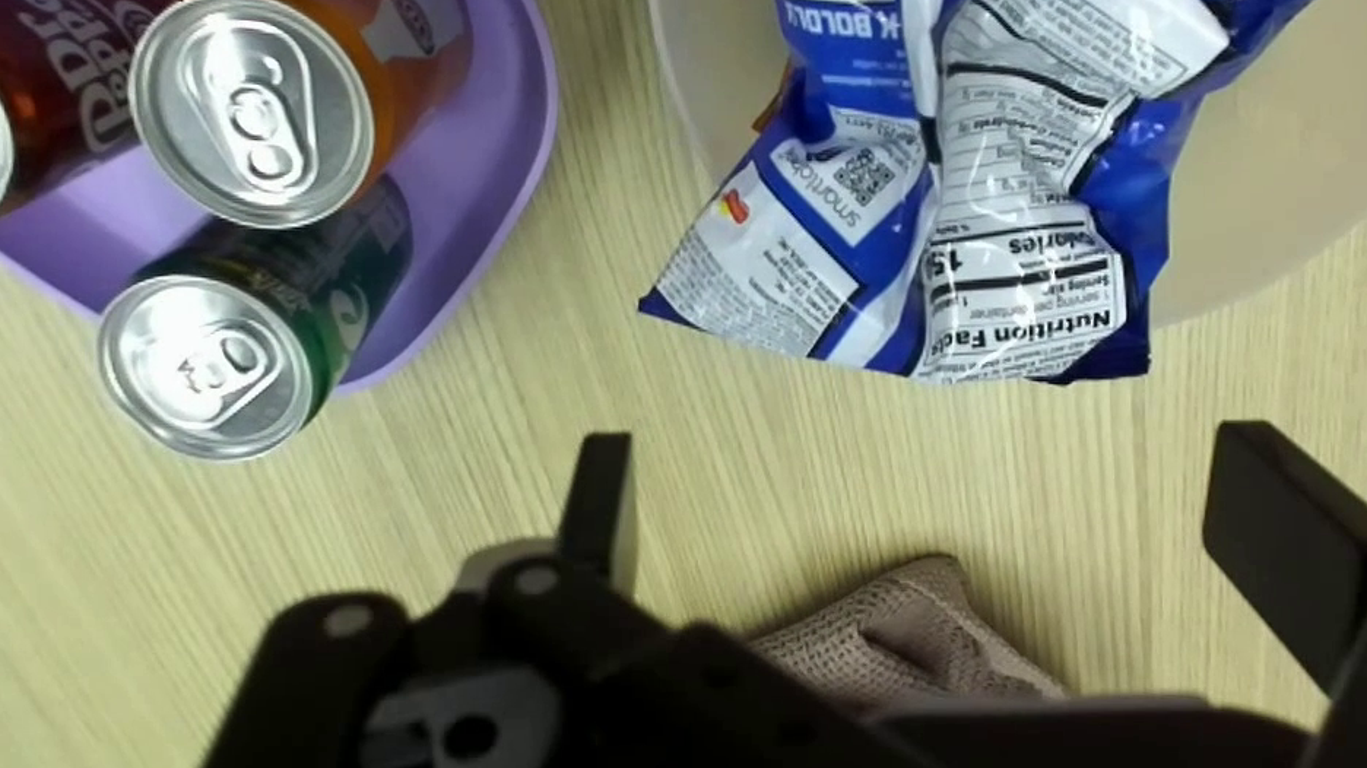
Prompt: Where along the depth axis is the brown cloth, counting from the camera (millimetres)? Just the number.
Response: 412

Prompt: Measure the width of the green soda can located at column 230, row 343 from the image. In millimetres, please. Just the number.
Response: 51

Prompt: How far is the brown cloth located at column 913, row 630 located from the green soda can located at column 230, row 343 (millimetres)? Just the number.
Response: 268

